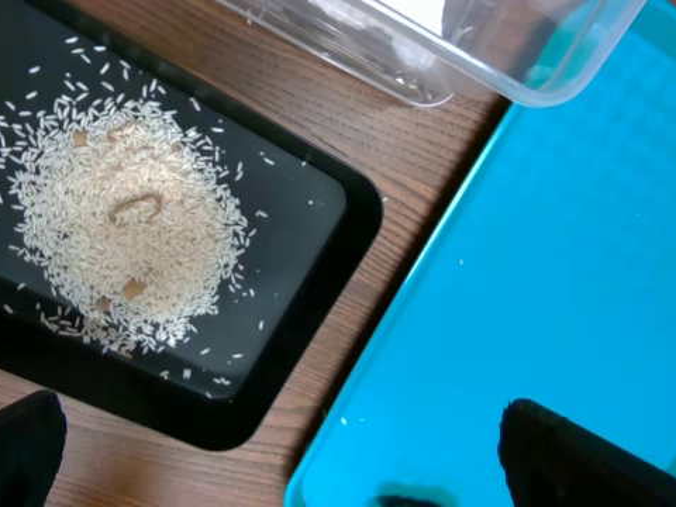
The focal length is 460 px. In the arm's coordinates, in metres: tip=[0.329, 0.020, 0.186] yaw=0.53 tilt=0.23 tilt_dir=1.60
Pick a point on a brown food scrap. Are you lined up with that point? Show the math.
Brown food scrap: at (134, 288)
Going straight down, the gripper lands at: (248, 231)
Error right in the image ≈ -0.069 m
Error up in the image ≈ -0.033 m
Image right, in the arm's axes = (cos(yaw), sin(yaw)) = (cos(0.53), sin(0.53)) = (0.863, 0.506)
Image up, in the arm's axes = (-sin(yaw), cos(yaw)) = (-0.506, 0.863)
Move = error right · image right + error up · image up = -0.069 · (0.863, 0.506) + (-0.033) · (-0.506, 0.863) = (-0.043, -0.063) m
Goal = tip + move = (0.329, 0.020) + (-0.043, -0.063) = (0.286, -0.043) m
Length of the move = √((-0.043)² + (-0.063)²) = 0.076 m
Lined up (within 0.02 m)? 0.076 ≥ 0.02, so no
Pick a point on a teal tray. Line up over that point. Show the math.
Teal tray: at (562, 307)
Going straight down, the gripper lands at: (248, 231)
Error right in the image ≈ 0.216 m
Error up in the image ≈ -0.056 m
Image right, in the arm's axes = (cos(yaw), sin(yaw)) = (cos(0.53), sin(0.53)) = (0.863, 0.506)
Image up, in the arm's axes = (-sin(yaw), cos(yaw)) = (-0.506, 0.863)
Move = error right · image right + error up · image up = 0.216 · (0.863, 0.506) + (-0.056) · (-0.506, 0.863) = (0.215, 0.061) m
Goal = tip + move = (0.329, 0.020) + (0.215, 0.061) = (0.544, 0.081) m
Length of the move = √(0.215² + 0.061²) = 0.223 m
Lined up before moving (within 0.02 m)? 0.223 ≥ 0.02, so no
